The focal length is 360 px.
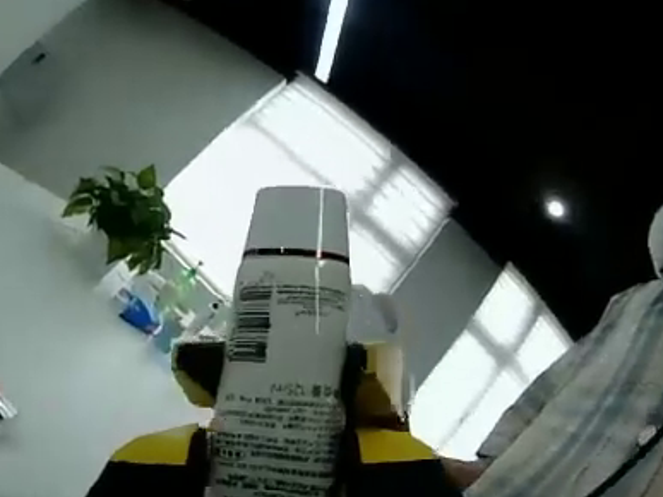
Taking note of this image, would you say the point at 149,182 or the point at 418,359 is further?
the point at 418,359

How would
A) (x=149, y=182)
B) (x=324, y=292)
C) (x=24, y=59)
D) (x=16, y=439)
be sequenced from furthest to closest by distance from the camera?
(x=24, y=59) > (x=149, y=182) > (x=16, y=439) > (x=324, y=292)

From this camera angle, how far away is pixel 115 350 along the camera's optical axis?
656mm

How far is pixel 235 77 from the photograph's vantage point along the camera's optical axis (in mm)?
2645

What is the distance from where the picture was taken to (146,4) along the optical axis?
8.391ft

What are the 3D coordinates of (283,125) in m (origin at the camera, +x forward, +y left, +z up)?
(2.680, 0.349, 0.951)

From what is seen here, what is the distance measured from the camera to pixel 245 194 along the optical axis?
253.3 centimetres

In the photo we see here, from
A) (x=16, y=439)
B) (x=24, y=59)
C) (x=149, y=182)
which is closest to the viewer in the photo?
(x=16, y=439)

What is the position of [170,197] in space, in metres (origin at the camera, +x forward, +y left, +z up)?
(2.403, 1.145, 0.374)

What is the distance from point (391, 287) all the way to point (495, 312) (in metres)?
1.02

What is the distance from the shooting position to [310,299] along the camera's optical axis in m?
0.12

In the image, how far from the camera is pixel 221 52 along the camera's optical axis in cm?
265.5

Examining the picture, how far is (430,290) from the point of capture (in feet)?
8.92

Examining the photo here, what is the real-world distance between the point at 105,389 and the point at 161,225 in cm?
66.2

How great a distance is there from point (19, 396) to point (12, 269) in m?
0.35

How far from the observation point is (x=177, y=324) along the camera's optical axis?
3.156 ft

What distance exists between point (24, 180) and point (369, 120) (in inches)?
98.21

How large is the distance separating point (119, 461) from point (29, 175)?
10.415 feet

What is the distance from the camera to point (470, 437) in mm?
2596

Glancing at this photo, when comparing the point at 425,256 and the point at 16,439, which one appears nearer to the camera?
the point at 16,439

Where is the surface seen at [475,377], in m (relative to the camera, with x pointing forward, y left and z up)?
(2.694, -1.221, -1.033)

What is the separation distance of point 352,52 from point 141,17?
1.99 m

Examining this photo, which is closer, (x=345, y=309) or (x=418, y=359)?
(x=345, y=309)
